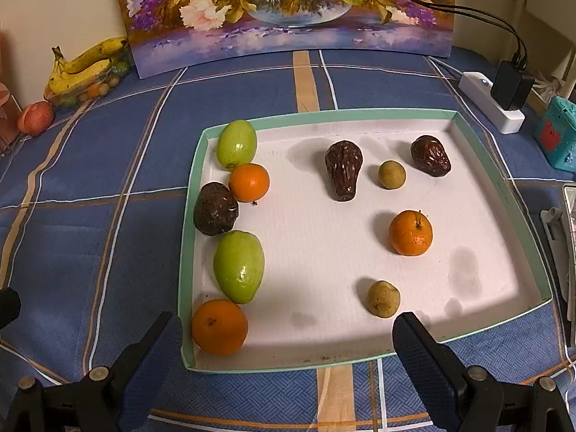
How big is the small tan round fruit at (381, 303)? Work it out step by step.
Real size: about 2.5 cm
Opposite edges: (379, 317), (387, 281)
Size in pixels = sqrt((387 - 379)^2 + (317 - 281)^2) = 37 px
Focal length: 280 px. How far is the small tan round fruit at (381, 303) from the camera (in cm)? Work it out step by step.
Distance from the camera = focal length * real size / size in pixels = 280 * 2.5 / 37 = 18.9 cm
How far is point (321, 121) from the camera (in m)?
0.272
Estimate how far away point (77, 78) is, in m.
0.369
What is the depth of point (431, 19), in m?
0.328
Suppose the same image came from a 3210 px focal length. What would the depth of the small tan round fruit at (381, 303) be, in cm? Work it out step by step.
Distance from the camera = focal length * real size / size in pixels = 3210 * 2.5 / 37 = 216.9 cm
